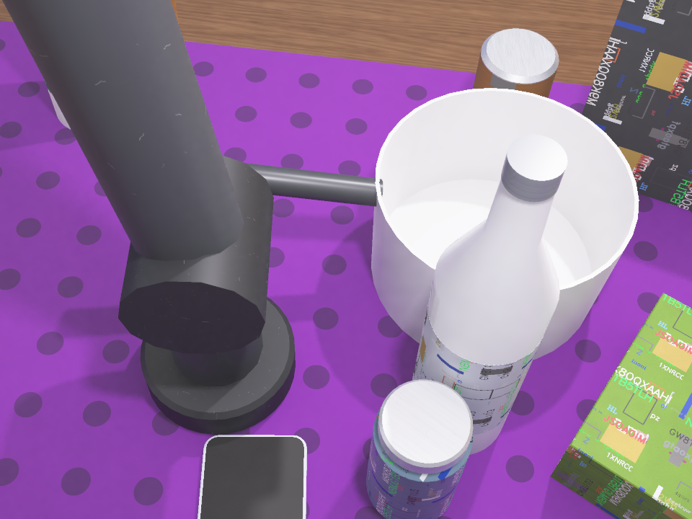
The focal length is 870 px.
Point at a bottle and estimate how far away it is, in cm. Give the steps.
Pixel: (496, 292)
Edges: (437, 264), (552, 315)
Apparent size = sqrt((552 - 437)^2 + (315 - 264)^2) = 126 px
Real size: about 7.4 cm
Depth = focal length * real size / apparent size = 870 * 7.4 / 126 = 51.1 cm
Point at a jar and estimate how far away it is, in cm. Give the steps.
Pixel: (418, 450)
Edges: (371, 444), (468, 457)
Apparent size = sqrt((468 - 371)^2 + (457 - 444)^2) = 98 px
Real size: about 6.2 cm
Depth = focal length * real size / apparent size = 870 * 6.2 / 98 = 55.0 cm
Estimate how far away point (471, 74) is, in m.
0.89
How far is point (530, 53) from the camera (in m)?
0.73
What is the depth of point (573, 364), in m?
0.71
